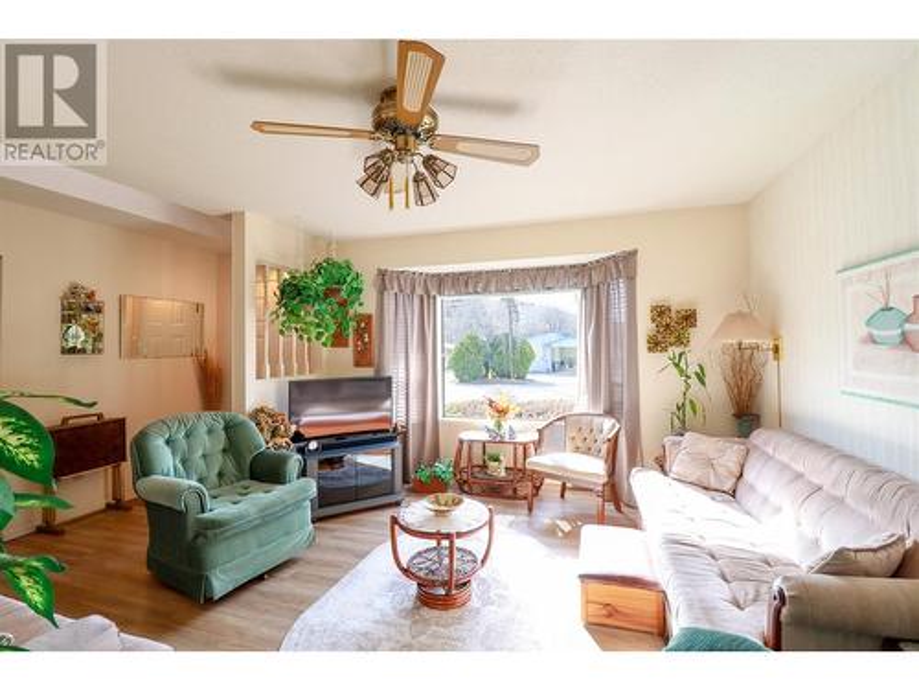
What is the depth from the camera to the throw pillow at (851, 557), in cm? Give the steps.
Edge pixels: (814, 561), (902, 561)
Real span across the line of sight ~ 28.2 cm
Span in the image = 902 - 814 = 88 px
Focal length ~ 410 px
Distance from the camera = focal length * real span / span in the image = 410 * 28.2 / 88 = 131.4 cm
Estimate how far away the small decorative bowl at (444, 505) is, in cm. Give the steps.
Edge pixels: (427, 507), (464, 499)
Real span across the line of sight ~ 22.1 cm
Span in the image = sqrt((464 - 427)**2 + (507 - 499)**2) = 38 px
Distance from the camera = focal length * real span / span in the image = 410 * 22.1 / 38 = 238.4 cm
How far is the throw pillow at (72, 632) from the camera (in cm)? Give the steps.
Edge pixels: (22, 645), (121, 645)
Real span across the line of sight ~ 23.9 cm
Span in the image = 121 - 22 = 99 px
Distance from the camera = focal length * real span / span in the image = 410 * 23.9 / 99 = 99.0 cm
